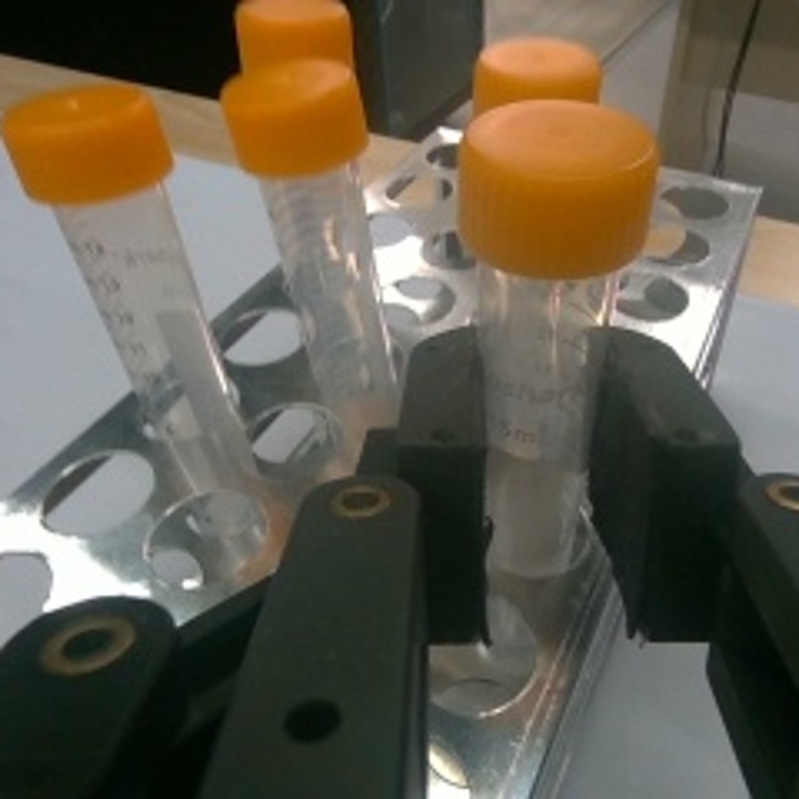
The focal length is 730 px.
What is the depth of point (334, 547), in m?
0.066
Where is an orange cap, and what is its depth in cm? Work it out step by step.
Pixel: (557, 158)
Endpoints: (461, 189), (654, 189)
Size in the image = 654 - 461 = 193 px
Actual size ≈ 1.9 cm
Distance = focal length × actual size / size in the image = 730 × 1.9 / 193 = 7.2 cm
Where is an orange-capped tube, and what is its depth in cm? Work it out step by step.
Pixel: (531, 68)
Endpoints: (474, 79), (599, 65)
Size in the image = √((599 - 474)² + (79 - 65)²) = 126 px
Actual size ≈ 2.0 cm
Distance = focal length × actual size / size in the image = 730 × 2.0 / 126 = 11.6 cm
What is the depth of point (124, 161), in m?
0.102
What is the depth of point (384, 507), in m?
0.072
